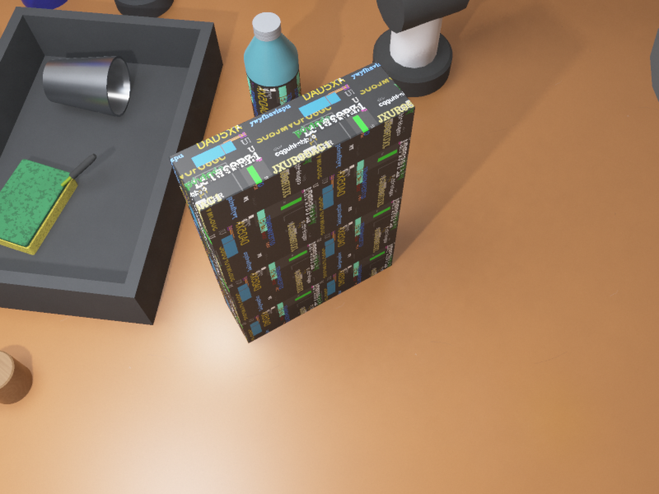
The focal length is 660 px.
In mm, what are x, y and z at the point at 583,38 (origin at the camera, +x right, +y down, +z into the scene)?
(349, -287, 913)

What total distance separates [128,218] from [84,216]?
0.172 ft

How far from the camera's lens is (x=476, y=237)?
77.0 centimetres

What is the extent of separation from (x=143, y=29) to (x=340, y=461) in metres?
0.578

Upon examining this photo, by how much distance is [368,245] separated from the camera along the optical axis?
0.675 metres

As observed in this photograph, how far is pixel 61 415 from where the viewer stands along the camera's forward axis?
68.1 centimetres

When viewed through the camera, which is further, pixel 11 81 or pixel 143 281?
pixel 11 81

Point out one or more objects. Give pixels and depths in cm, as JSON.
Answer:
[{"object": "sponge", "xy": [32, 204], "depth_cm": 76.7}, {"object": "box", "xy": [301, 197], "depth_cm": 52.8}, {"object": "plug", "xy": [80, 169], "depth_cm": 76.5}, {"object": "bottle", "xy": [271, 65], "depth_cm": 73.3}]

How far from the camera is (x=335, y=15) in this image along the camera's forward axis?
0.942 m

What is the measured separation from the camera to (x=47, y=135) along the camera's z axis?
33.32 inches

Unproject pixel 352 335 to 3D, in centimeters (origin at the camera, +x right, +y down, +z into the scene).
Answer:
(2.5, 9.6, 71.6)

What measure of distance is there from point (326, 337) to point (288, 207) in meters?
0.227

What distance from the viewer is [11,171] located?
0.821 meters

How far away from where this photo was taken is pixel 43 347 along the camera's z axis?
0.716m

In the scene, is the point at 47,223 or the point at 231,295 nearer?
the point at 231,295

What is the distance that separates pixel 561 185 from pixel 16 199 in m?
0.645

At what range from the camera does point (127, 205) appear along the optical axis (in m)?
0.795
